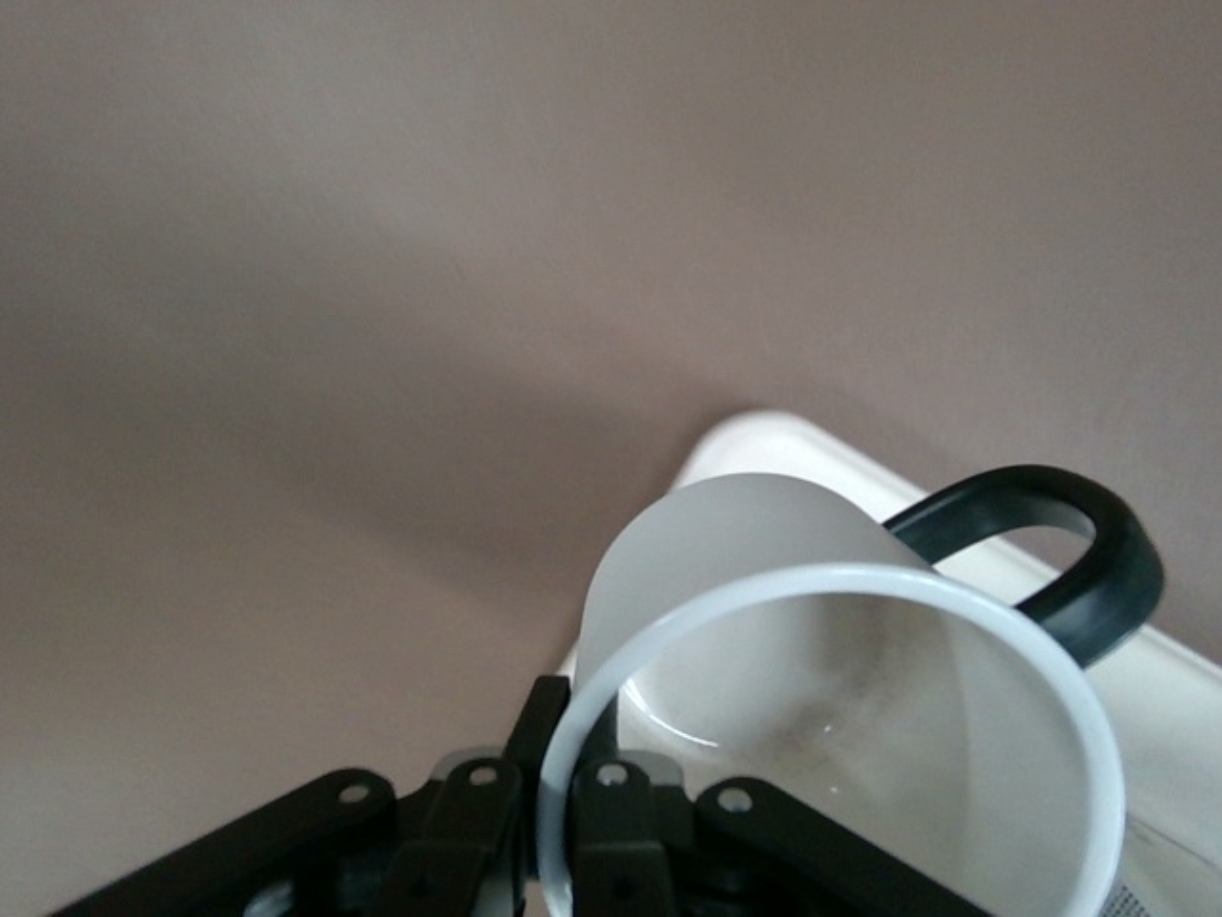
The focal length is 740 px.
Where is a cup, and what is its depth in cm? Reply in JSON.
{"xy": [783, 639], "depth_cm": 19.0}
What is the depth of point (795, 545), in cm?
12.1
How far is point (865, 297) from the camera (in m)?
0.303
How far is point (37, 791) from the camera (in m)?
0.364
